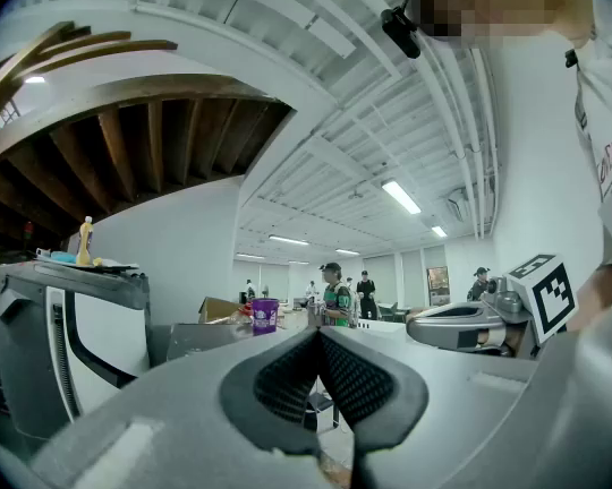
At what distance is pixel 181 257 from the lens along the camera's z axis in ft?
5.129

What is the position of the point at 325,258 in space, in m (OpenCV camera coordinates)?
(0.671, 0.482, 5.739)

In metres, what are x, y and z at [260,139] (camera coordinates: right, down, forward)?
(-0.492, -1.106, 1.615)

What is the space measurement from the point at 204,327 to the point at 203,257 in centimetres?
110.5

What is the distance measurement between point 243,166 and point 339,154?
4.045 ft

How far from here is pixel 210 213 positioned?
1.821 m

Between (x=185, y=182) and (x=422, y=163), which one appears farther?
(x=422, y=163)

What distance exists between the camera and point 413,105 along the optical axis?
1143mm

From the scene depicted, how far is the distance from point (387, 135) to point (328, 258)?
4.593 m

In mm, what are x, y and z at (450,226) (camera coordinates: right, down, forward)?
(3774, -459, 3633)

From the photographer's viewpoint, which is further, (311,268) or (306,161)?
(311,268)

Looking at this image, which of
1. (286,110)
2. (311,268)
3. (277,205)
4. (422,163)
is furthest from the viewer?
(311,268)

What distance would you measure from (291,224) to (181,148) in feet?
10.124

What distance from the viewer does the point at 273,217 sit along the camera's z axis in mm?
3744

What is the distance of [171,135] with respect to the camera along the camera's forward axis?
3.082ft

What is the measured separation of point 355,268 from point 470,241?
12.167 ft

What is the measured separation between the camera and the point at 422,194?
2417mm

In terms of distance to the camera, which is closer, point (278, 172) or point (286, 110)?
point (286, 110)

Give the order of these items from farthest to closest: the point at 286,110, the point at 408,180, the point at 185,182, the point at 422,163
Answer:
the point at 408,180 > the point at 422,163 > the point at 185,182 > the point at 286,110

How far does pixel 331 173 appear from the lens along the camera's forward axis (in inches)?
89.70

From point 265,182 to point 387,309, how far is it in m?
4.849

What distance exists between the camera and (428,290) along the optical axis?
434.2 centimetres

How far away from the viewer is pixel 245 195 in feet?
7.934
